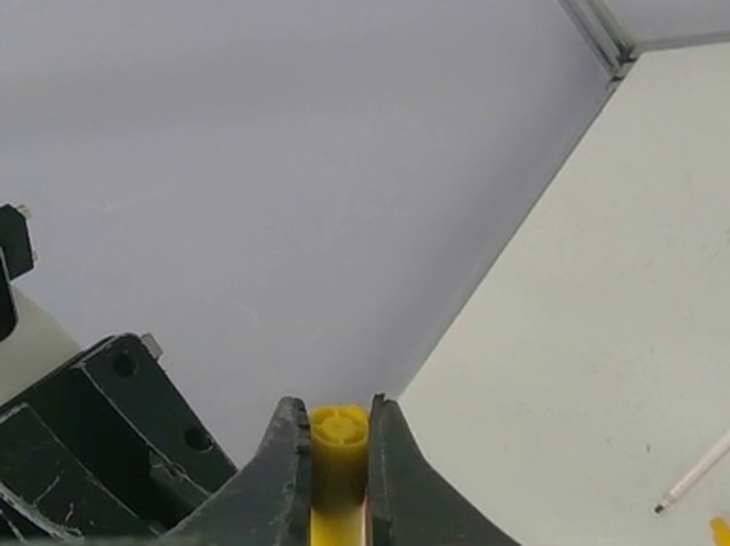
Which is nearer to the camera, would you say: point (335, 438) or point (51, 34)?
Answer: Point (335, 438)
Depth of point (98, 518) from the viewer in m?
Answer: 0.193 metres
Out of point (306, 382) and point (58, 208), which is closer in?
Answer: Point (58, 208)
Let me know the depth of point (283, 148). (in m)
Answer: 0.753 metres
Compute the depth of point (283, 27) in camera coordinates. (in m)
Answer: 0.733 metres
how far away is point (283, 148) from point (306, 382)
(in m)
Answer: 0.255 metres
